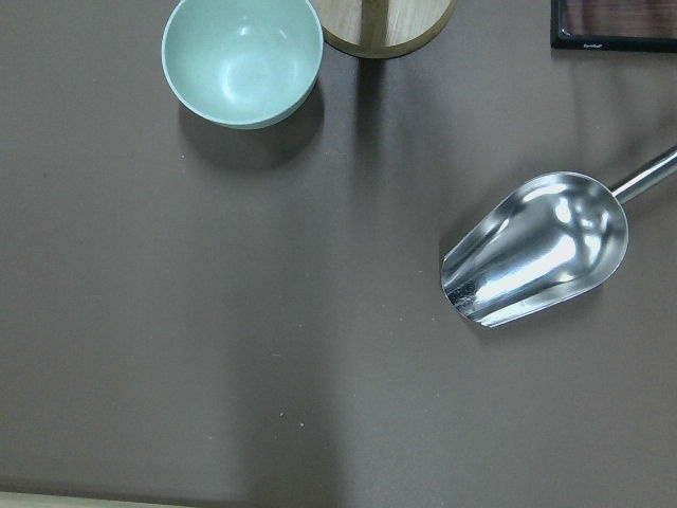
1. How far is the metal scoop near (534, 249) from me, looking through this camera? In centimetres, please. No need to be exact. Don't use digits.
forty centimetres
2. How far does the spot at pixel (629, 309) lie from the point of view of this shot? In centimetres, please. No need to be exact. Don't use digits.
forty-one centimetres
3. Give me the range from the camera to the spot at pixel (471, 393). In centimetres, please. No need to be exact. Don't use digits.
forty-one centimetres
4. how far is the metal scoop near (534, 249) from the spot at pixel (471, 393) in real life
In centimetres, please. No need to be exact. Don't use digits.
thirteen centimetres
